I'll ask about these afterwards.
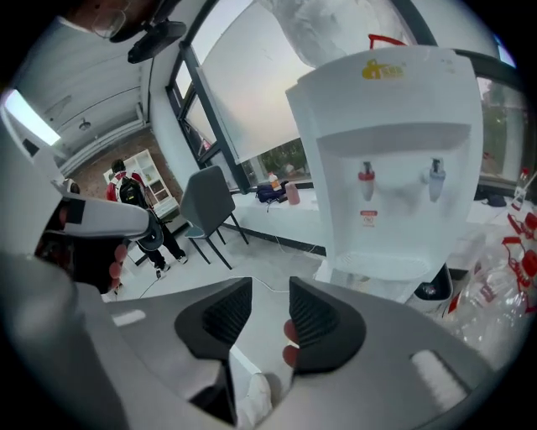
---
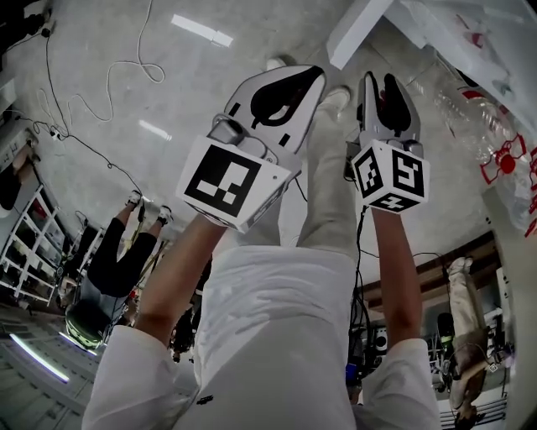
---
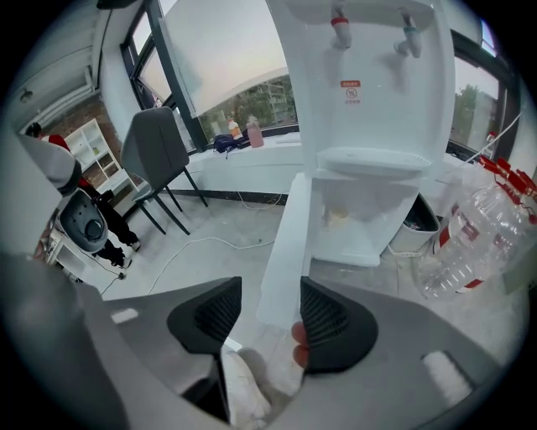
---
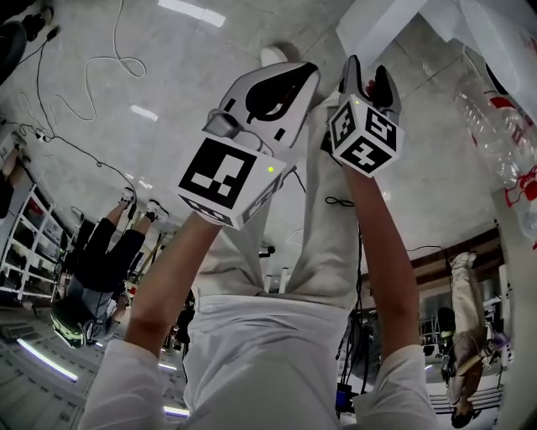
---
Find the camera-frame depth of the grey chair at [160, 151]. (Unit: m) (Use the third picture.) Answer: 0.53m.
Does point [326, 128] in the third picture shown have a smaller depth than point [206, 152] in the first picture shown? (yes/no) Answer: Yes.
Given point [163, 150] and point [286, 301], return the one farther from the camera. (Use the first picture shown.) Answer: Point [163, 150].
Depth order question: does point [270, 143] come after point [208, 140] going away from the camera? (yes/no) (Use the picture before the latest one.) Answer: No.
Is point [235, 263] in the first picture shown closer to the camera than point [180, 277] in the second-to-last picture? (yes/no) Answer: No.
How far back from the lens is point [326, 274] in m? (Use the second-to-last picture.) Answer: 0.46m.
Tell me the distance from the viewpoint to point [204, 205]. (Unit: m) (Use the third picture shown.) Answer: 1.11m.
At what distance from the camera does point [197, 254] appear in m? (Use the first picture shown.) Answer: 1.45m.
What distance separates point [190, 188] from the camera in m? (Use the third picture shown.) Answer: 1.23m.
